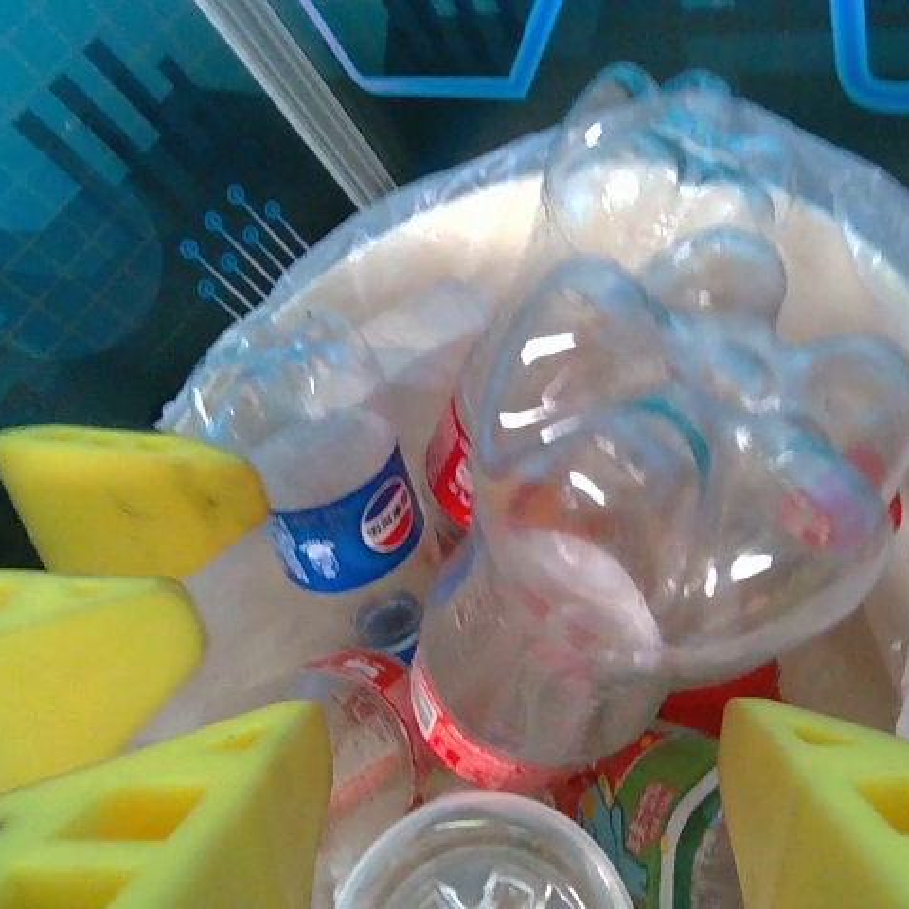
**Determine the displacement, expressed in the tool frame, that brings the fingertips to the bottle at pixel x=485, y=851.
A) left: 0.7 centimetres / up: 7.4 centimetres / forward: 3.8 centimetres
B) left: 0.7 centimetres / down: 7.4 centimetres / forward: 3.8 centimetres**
B) left: 0.7 centimetres / down: 7.4 centimetres / forward: 3.8 centimetres

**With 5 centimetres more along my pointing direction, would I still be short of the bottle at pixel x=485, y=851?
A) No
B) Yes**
A) No

